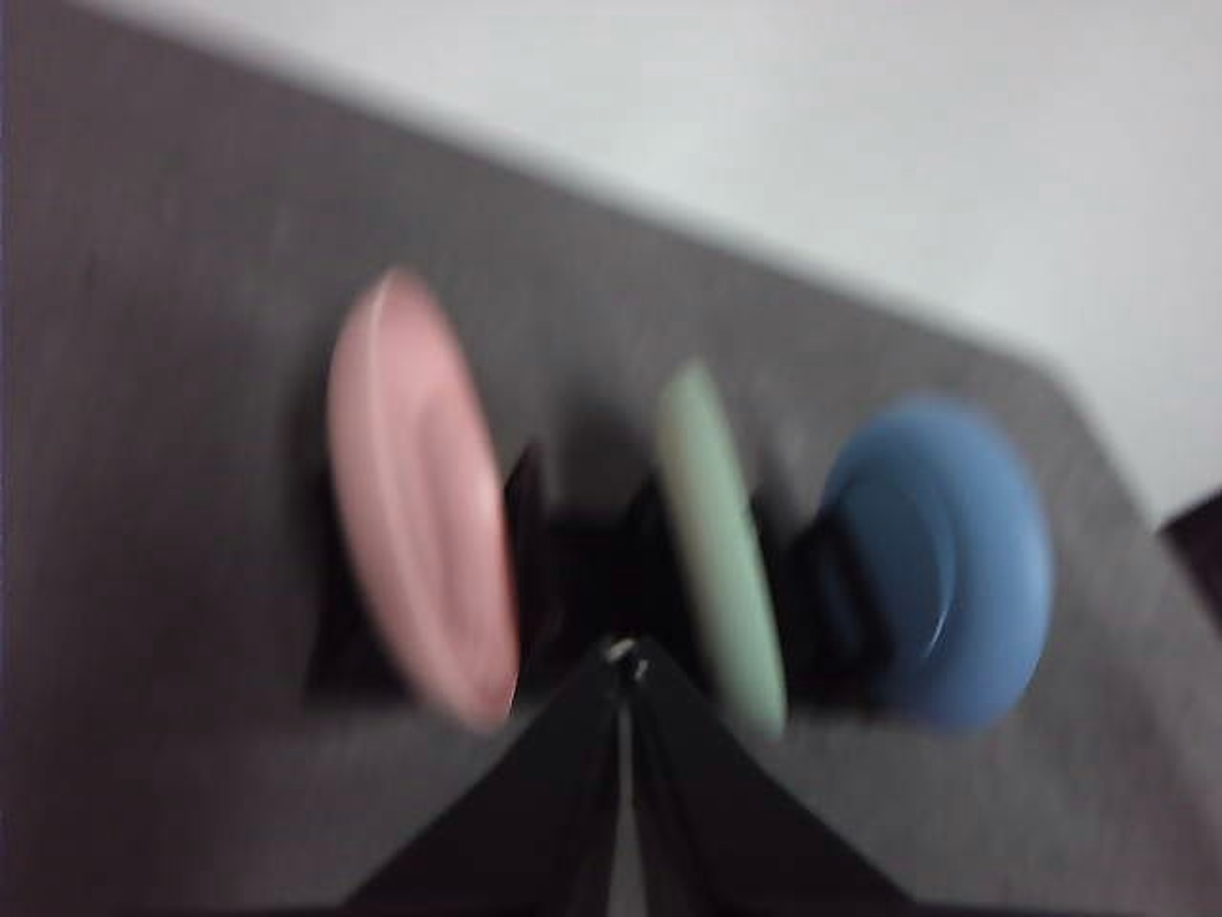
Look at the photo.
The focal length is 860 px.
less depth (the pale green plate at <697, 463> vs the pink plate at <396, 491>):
pink plate
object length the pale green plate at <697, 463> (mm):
172
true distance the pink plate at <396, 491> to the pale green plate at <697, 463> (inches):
5.9
